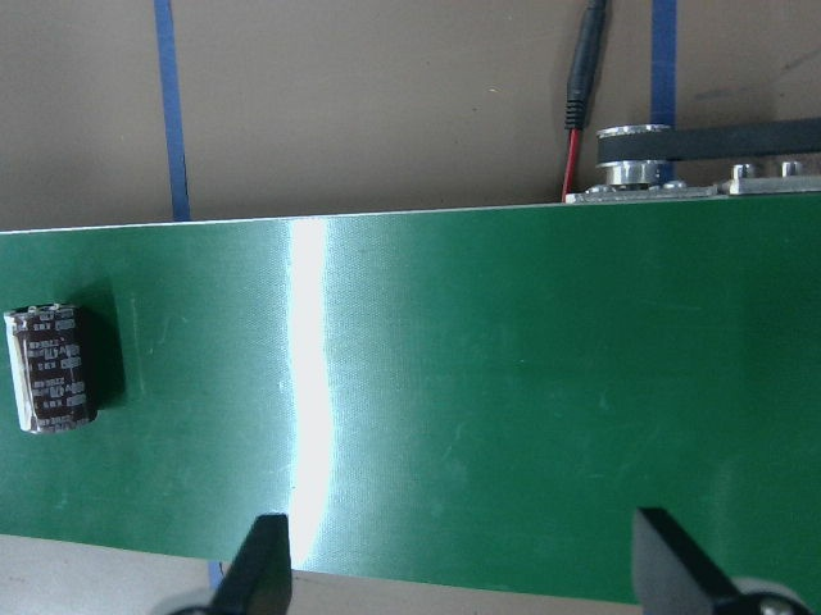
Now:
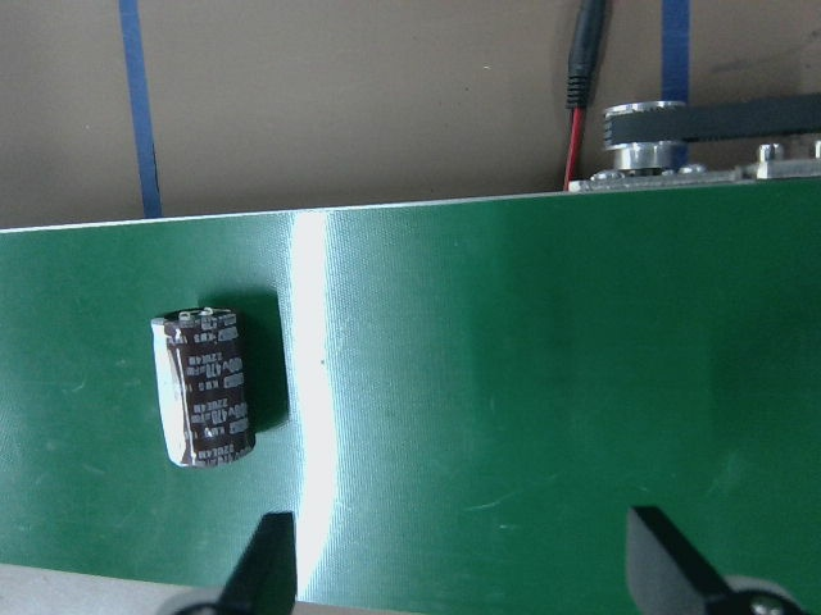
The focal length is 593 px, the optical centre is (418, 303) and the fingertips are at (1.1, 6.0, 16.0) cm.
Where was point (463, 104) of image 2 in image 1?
[471, 123]
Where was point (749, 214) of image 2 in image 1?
[725, 225]
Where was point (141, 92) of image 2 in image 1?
[174, 107]
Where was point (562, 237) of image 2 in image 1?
[558, 243]
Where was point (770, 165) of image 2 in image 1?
[741, 183]
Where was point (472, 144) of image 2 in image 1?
[478, 159]
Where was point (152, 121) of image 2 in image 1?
[183, 132]
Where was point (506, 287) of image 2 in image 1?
[502, 288]
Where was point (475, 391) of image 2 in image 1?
[470, 381]
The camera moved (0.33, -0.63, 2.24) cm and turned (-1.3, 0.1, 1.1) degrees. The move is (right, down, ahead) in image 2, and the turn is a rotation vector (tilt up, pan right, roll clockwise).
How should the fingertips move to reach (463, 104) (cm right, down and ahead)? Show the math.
Same point in image 1: (471, 123)
Lens distortion: small
Without the rotation = (471, 123) rotated by (1.3, -0.1, -1.1) degrees = (467, 107)
Disparity in x = 467 - 463 = 4 px, too small to triangulate
Estimated depth ≈ 25.3 cm
Right of the camera = (x - centre x) · depth / focal length = (463 - 418) · 25.3 / 593 = 1.9 cm
Down from the camera = (y - centre y) · depth / focal length = (104 - 303) · 25.3 / 593 = -8.5 cm
From the fingertips = (right, down, depth) - fingertips = (1.9, -8.5, 25.3) - (1.1, 6.0, 16.0) = (0.8, -14.5, 9.3) cm
Between the fingers? no
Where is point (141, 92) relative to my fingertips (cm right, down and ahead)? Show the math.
Same point in image 1: (174, 107)
Lens distortion: small
Without the rotation = (174, 107) rotated by (1.3, -0.1, -1.1) degrees = (167, 97)
Disparity in x = 167 - 141 = 26 px
Pixels from centre = 167 - 418 = -251 px
Depth = (focal length · move right - pixels from centre · move ahead) / disparity = (593 · 0.33 - (-251) · 2.24) / 26 = (195.69 - (-562.24)) / 26 = 757.93 / 26 = 29.2 cm
Right of the camera = (x - centre x) · depth / focal length = (141 - 418) · 29.2 / 593 = -13.6 cm
Down from the camera = (y - centre y) · depth / focal length = (92 - 303) · 29.2 / 593 = -10.4 cm
From the fingertips = (right, down, depth) - fingertips = (-13.6, -10.4, 29.2) - (1.1, 6.0, 16.0) = (-14.7, -16.4, 13.2) cm
Between the fingers? no
